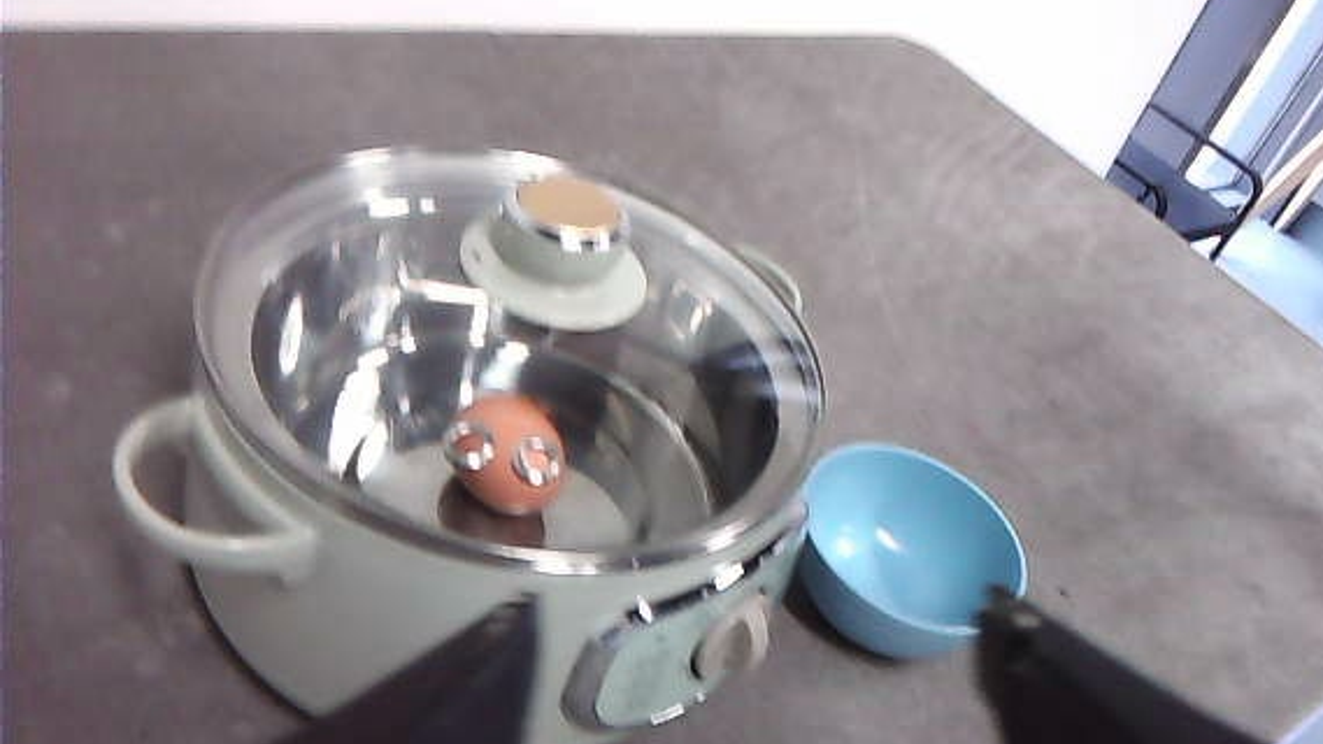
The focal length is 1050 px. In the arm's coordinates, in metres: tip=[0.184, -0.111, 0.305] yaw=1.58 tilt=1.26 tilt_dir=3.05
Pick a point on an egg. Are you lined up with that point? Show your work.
Egg: pixel (505, 454)
Spot straight below the gripper: below the image
Offset right in the image: about -0.048 m
Offset up in the image: about 0.248 m
Image right, in the arm's axes = (cos(yaw), sin(yaw)) = (cos(1.58), sin(1.58)) = (-0.009, 1.000)
Image up, in the arm's axes = (-sin(yaw), cos(yaw)) = (-1.000, -0.009)
Move = offset right * image right + offset up * image up = -0.048 * (-0.009, 1.000) + 0.248 * (-1.000, -0.009) = (-0.248, -0.050) m
Goal = tip + move = (0.184, -0.111) + (-0.248, -0.050) = (-0.064, -0.161) m
Distance to move = sqrt((-0.248)^2 + (-0.050)^2) = 0.253 m
Lined up (within 0.02 m)? 0.253 >= 0.02, so no
